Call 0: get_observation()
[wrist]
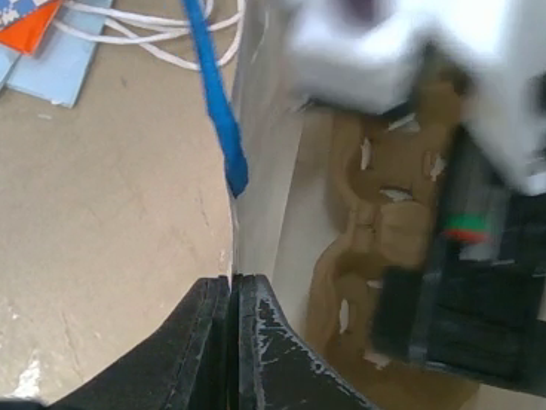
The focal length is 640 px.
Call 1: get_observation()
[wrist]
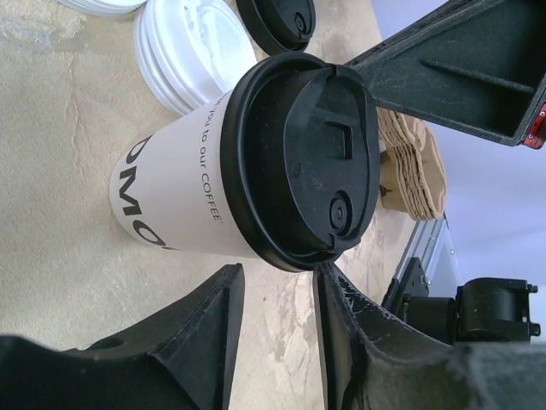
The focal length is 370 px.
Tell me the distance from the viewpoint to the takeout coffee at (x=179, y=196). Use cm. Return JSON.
{"result_cm": 15.1}
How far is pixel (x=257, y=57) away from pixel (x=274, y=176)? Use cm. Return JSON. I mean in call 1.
{"result_cm": 22.2}
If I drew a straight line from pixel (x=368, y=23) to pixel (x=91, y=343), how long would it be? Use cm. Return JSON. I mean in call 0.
{"result_cm": 32.8}
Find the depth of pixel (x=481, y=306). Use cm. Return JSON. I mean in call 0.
{"result_cm": 15.7}
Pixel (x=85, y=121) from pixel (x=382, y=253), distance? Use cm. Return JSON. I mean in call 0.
{"result_cm": 20.1}
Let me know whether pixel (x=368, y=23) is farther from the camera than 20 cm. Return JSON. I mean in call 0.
{"result": false}
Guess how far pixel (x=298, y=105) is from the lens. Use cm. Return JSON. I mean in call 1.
{"result_cm": 12.6}
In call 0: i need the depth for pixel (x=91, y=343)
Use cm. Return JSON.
{"result_cm": 38.5}
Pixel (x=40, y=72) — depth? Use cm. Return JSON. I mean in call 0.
{"result_cm": 39.3}
